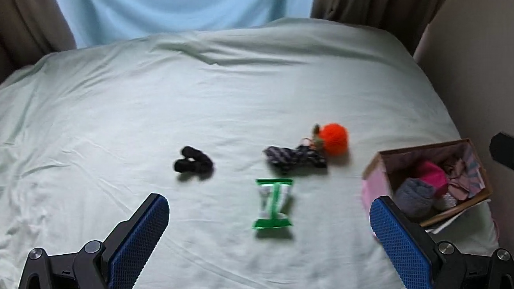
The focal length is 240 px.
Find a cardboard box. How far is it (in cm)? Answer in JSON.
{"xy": [381, 175], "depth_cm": 41.4}
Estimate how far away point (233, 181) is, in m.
0.498
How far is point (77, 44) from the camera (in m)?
0.865
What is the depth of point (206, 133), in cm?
55.9
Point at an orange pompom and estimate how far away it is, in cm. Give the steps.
Position in the image: (334, 135)
Edges: (328, 124), (342, 153)
Apparent size = √((342 - 328)² + (153 - 124)²) = 32 px
True size ≈ 7.3 cm
Depth = focal length · true size / apparent size = 240 · 7.3 / 32 = 54.8 cm
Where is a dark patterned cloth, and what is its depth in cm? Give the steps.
Position in the image: (282, 158)
Edges: (268, 160), (324, 157)
Apparent size = √((324 - 268)² + (160 - 157)²) = 56 px
True size ≈ 12.6 cm
Depth = focal length · true size / apparent size = 240 · 12.6 / 56 = 54.0 cm
